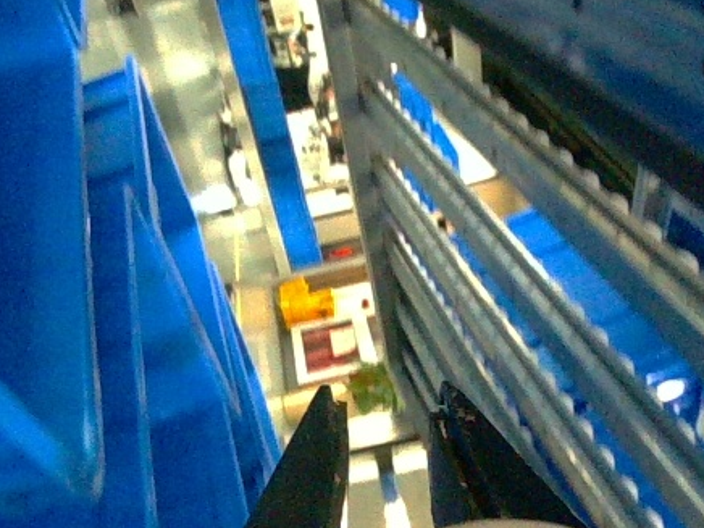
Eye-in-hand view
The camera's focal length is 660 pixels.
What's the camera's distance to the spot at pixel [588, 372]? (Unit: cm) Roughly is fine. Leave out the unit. 56
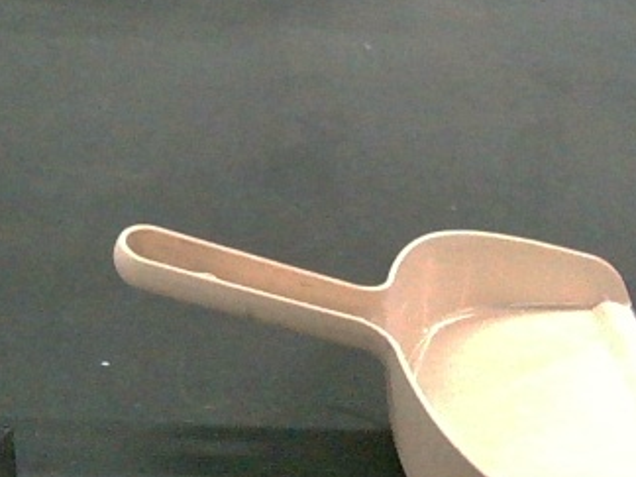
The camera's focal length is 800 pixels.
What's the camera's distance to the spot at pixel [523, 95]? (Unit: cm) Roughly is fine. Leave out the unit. 84
